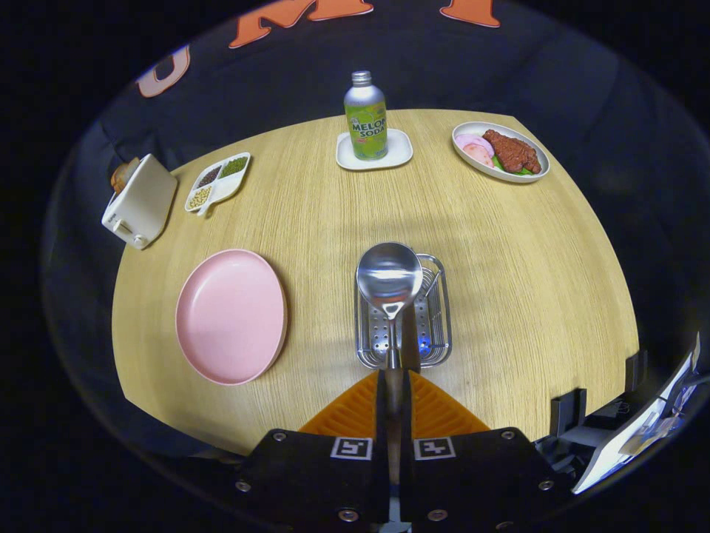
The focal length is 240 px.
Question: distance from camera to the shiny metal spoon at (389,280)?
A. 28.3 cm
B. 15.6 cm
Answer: B

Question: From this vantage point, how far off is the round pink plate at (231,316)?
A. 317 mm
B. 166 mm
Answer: A

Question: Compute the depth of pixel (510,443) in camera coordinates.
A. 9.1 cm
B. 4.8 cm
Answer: B

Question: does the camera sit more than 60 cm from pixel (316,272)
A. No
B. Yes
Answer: A

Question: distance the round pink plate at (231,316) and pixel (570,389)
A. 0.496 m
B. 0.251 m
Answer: A

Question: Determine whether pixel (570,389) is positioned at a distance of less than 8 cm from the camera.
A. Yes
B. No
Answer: B

